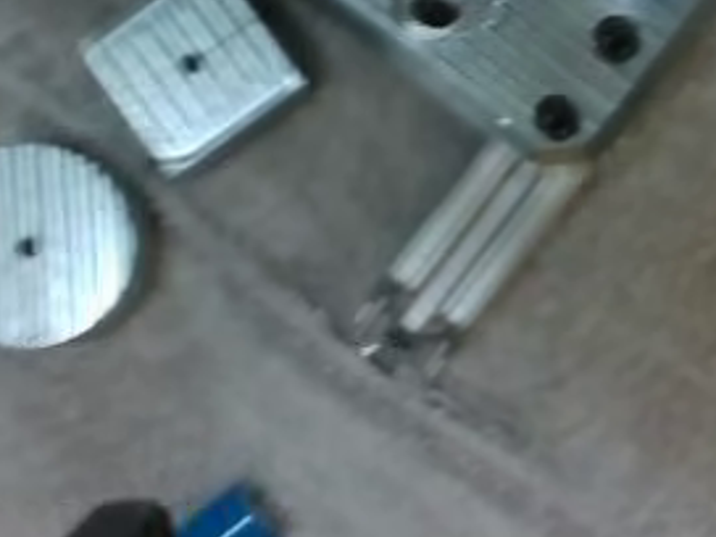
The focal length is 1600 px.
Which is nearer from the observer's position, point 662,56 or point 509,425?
point 662,56

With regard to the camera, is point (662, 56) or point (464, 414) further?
point (464, 414)

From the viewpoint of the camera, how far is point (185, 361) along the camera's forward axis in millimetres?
411

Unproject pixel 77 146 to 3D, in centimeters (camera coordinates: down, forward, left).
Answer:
(-3.1, 41.1, 7.2)

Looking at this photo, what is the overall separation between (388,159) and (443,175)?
0.01m

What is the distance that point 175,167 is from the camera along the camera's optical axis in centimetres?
38.2

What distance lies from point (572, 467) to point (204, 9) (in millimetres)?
145

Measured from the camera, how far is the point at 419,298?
0.39m

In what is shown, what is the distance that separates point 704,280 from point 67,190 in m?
0.16

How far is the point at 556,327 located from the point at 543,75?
8.2cm

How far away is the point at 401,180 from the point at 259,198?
3.7 centimetres

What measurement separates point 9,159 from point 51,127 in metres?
0.03

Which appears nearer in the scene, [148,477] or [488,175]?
[488,175]

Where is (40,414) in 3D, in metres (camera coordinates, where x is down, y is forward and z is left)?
(0.037, 0.415, 0.080)

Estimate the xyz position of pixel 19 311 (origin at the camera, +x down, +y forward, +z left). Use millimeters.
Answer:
(10, 386, 80)

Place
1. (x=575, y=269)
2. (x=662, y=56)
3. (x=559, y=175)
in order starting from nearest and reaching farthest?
(x=662, y=56) < (x=559, y=175) < (x=575, y=269)

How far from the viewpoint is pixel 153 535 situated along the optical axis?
0.11 m

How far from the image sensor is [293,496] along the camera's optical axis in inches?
16.12

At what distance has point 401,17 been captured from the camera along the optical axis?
348mm

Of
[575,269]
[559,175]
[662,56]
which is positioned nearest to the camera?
[662,56]

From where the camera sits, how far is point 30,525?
415 mm

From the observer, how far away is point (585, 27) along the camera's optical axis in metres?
0.34

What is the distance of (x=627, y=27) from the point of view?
1.127 ft
